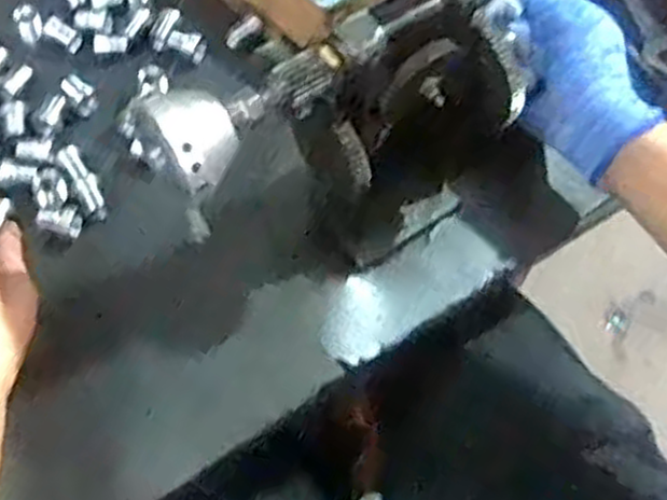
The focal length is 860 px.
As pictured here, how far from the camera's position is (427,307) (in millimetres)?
530

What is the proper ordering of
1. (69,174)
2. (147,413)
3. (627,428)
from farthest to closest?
(627,428), (69,174), (147,413)

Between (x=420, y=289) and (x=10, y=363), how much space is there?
0.248m

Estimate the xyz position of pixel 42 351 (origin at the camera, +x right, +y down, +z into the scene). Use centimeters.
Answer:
(-16.0, 5.5, 47.0)

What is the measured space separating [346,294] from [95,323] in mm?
148

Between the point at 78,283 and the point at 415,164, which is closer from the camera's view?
the point at 78,283

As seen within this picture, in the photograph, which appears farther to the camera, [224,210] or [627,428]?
[627,428]

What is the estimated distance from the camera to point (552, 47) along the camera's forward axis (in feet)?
1.704

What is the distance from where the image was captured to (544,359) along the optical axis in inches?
26.12

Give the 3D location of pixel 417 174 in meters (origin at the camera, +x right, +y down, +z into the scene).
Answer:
(0.053, -0.050, 0.558)

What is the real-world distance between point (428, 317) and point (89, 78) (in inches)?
10.80

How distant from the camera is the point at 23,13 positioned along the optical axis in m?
0.577

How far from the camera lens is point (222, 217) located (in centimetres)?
53.0

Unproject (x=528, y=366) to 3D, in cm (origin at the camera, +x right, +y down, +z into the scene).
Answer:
(13.9, 8.1, 65.8)

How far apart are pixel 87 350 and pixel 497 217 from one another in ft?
0.877

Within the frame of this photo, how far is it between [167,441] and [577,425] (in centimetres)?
31.0

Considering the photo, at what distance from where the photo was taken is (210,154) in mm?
353

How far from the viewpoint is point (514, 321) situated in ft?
2.203

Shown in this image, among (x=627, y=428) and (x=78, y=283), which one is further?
(x=627, y=428)

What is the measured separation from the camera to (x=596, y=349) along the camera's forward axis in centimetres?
124.9

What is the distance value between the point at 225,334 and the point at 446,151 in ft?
0.612

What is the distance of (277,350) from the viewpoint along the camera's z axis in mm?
501

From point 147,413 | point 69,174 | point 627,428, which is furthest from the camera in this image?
point 627,428
